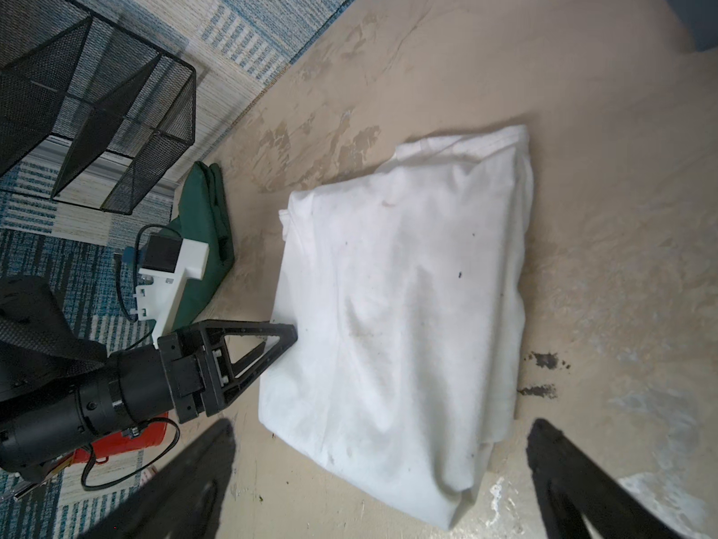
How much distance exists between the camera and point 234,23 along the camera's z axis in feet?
1.42

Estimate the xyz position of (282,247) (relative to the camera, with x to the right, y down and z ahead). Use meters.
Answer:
(-0.094, -0.026, 0.391)

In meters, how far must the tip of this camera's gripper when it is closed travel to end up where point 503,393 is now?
0.11

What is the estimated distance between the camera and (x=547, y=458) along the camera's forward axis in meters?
0.08

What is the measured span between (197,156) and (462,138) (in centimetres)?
64.6

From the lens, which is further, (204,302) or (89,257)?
(89,257)

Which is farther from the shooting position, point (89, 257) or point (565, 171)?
point (89, 257)

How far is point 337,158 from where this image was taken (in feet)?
1.12

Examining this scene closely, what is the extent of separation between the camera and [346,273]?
0.824 feet

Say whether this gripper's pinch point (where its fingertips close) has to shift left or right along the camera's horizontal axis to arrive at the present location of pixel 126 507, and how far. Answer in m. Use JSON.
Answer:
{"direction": "left", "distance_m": 0.054}

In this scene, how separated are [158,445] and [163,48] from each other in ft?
2.04

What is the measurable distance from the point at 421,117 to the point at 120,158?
0.75 metres

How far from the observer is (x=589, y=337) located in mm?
158

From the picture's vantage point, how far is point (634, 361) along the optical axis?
0.472 ft

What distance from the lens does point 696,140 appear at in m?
0.14

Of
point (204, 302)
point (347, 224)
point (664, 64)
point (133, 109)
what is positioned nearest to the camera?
point (664, 64)

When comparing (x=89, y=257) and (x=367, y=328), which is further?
(x=89, y=257)

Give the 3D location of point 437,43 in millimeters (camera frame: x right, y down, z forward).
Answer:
(71, -190, 265)

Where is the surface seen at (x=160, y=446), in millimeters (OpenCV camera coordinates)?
(-355, 299, 577)

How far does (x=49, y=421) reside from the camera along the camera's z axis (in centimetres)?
23.2

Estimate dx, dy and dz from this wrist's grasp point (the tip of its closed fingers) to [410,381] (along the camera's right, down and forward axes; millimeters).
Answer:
(27, 17, 98)

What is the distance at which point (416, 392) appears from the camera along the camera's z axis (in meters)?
0.19

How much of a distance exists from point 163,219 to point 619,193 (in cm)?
91.9

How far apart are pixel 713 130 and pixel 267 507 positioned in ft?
1.49

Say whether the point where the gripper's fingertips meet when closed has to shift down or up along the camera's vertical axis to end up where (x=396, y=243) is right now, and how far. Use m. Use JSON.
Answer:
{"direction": "up", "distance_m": 0.068}

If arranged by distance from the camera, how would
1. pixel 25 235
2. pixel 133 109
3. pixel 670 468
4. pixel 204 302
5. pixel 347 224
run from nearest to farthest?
pixel 670 468 < pixel 347 224 < pixel 204 302 < pixel 133 109 < pixel 25 235

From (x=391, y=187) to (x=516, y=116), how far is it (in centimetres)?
10.0
